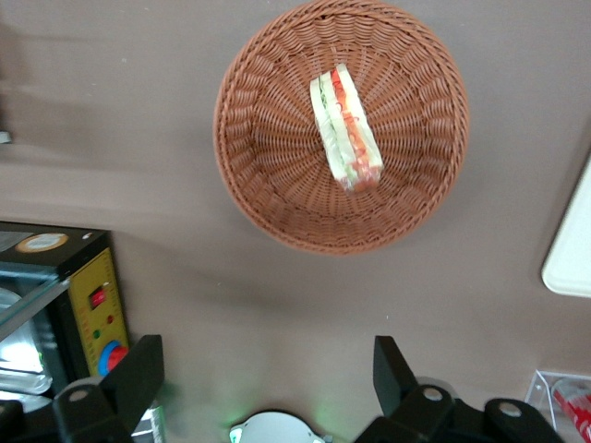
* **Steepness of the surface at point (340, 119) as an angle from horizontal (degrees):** 49
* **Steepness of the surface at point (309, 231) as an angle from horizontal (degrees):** 60
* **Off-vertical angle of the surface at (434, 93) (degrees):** 29
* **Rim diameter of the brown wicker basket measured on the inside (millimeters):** 274
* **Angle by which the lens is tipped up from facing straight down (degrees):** 24
